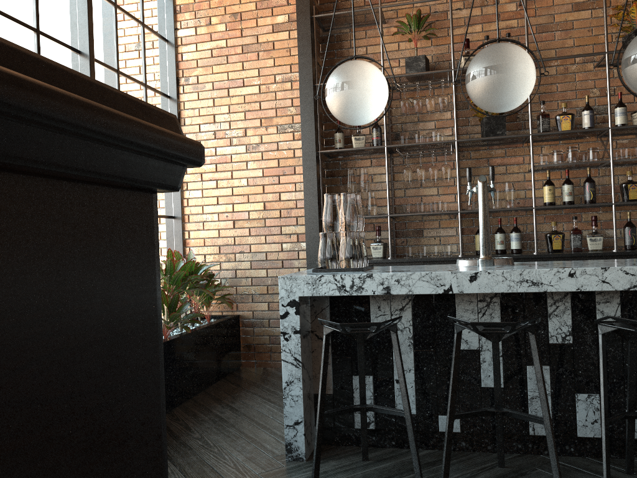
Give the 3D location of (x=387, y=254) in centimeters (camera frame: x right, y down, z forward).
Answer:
(61, 14, 491)

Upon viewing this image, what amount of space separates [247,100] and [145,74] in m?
0.86

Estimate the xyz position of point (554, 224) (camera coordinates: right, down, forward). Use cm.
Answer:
(187, -12, 438)

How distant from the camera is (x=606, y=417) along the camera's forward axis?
2.12 m

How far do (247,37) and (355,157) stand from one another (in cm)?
140

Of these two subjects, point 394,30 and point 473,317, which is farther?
point 394,30

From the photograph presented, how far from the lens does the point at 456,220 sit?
476 centimetres

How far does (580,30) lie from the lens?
14.9 ft

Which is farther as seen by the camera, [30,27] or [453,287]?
[30,27]

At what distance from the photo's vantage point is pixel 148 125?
0.35m

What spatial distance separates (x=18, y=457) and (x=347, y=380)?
264 cm

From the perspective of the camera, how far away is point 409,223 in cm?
486

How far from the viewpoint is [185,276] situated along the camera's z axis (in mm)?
4176

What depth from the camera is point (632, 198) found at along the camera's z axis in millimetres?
4232

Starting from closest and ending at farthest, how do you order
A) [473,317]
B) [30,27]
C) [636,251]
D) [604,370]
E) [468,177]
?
[604,370] → [473,317] → [468,177] → [30,27] → [636,251]

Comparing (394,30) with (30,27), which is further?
(394,30)

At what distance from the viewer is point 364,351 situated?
2555 millimetres

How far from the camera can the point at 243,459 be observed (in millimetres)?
2733

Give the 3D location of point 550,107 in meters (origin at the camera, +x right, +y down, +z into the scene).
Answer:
(1.93, -1.09, 4.59)

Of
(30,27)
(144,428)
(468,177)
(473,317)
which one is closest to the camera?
(144,428)

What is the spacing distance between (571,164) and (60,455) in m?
4.50

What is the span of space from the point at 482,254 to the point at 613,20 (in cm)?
295

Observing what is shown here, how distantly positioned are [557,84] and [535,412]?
3044mm
